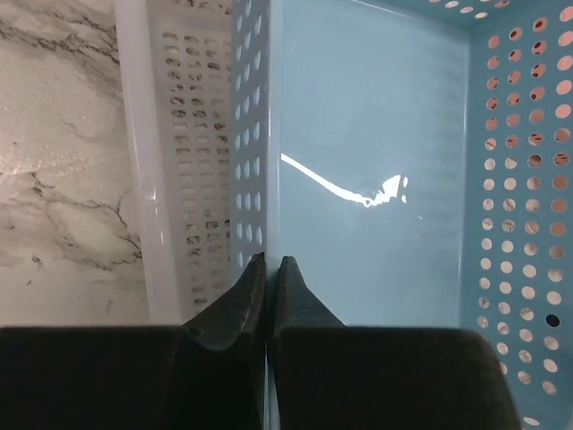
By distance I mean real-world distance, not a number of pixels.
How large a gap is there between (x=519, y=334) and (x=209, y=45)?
0.316 m

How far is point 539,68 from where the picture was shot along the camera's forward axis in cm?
23.4

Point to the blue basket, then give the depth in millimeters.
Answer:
(365,129), 244 millimeters

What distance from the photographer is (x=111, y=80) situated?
0.835 ft

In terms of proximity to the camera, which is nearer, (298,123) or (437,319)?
(298,123)

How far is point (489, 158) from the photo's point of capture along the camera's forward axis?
0.264 metres

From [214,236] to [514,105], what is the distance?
23.9cm

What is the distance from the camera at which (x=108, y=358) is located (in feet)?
0.104

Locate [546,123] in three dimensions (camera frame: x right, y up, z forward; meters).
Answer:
(0.168, 0.059, 0.231)

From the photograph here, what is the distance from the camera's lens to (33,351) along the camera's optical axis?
0.032 meters

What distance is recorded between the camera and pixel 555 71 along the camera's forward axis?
225mm

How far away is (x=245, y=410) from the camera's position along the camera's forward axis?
0.071m

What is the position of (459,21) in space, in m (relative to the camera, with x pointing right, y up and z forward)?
(0.127, 0.142, 0.264)

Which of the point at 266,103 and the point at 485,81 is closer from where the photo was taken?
the point at 266,103

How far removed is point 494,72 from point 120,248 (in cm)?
29.5

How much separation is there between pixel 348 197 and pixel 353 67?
8.6cm

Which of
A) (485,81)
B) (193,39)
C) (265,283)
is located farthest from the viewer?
(193,39)

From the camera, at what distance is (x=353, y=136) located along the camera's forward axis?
0.240 metres
